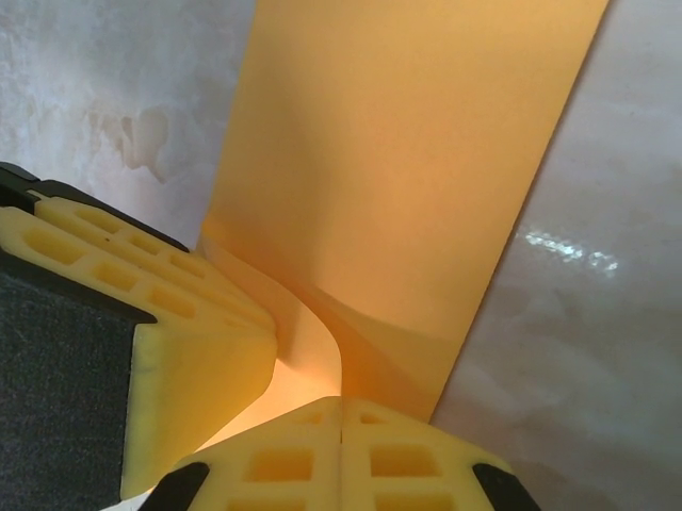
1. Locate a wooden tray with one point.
no wooden tray visible
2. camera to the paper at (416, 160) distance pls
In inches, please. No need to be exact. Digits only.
4
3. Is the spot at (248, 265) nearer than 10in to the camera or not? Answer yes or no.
yes
